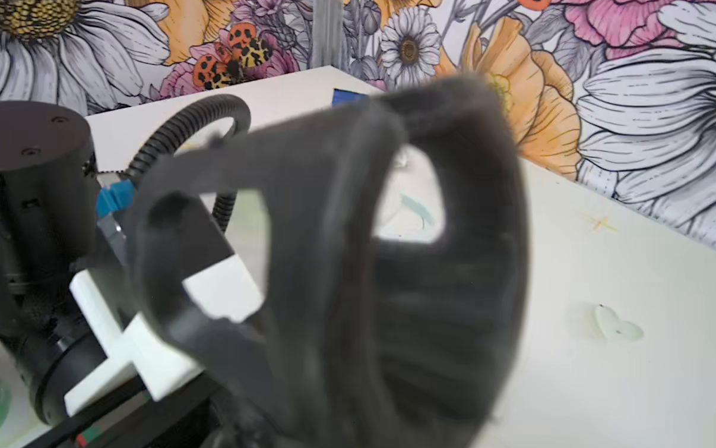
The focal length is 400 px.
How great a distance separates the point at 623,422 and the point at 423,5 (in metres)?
0.541

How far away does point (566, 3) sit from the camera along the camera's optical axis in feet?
1.527

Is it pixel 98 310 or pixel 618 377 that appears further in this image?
pixel 618 377

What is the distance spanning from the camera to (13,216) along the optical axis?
14.5 cm

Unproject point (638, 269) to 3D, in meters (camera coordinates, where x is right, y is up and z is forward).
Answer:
(0.249, -0.038, 0.375)

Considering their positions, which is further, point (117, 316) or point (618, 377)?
point (618, 377)

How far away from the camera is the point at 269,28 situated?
674mm

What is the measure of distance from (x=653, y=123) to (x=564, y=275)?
21.6 cm

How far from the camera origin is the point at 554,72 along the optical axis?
1.644ft

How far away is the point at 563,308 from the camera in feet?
1.085

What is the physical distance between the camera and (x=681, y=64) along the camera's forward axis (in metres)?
0.413

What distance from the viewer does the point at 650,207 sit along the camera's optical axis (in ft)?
1.570

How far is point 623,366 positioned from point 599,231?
0.511 ft

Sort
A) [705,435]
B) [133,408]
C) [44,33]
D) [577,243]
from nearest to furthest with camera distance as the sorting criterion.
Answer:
[133,408] < [705,435] < [577,243] < [44,33]

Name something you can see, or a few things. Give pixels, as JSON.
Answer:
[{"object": "black mic clip", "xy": [388, 275]}]

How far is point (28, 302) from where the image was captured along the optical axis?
6.43 inches

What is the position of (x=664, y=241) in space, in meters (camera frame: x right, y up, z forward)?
(0.298, -0.016, 0.411)

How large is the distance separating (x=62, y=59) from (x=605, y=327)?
0.664 metres
